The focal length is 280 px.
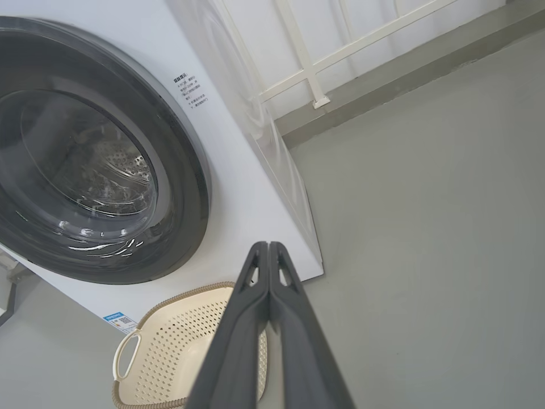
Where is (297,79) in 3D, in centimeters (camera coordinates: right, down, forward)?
(9.9, -50.1, 111.4)

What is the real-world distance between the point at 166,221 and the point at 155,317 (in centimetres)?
27.2

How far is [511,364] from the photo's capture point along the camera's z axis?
362mm

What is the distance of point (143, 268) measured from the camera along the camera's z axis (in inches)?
20.26

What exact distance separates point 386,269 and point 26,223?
703 millimetres

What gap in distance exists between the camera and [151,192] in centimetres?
48.8

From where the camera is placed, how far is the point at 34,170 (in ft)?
1.61

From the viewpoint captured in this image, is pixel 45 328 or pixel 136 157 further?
pixel 45 328

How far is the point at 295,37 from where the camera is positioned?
1035mm

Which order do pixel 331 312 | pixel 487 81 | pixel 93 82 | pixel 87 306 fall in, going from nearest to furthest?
1. pixel 93 82
2. pixel 331 312
3. pixel 87 306
4. pixel 487 81

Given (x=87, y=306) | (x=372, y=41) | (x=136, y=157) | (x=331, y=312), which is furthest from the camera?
(x=372, y=41)

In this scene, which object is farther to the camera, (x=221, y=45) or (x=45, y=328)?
(x=45, y=328)

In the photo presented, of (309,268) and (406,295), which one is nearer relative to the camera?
(406,295)

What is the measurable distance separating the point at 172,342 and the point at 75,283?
259mm

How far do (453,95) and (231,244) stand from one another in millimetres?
903

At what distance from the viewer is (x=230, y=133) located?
0.41 metres

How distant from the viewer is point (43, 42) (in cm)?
30.0

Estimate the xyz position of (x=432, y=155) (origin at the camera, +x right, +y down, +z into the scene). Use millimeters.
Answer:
(427, -131, 755)

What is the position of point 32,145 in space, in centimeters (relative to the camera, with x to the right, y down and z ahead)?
(-41.7, -10.2, 45.3)

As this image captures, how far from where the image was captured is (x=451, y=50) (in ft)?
3.37

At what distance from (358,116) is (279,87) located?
13.64 inches

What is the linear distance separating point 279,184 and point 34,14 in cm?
41.5

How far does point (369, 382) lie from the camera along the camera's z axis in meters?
0.42
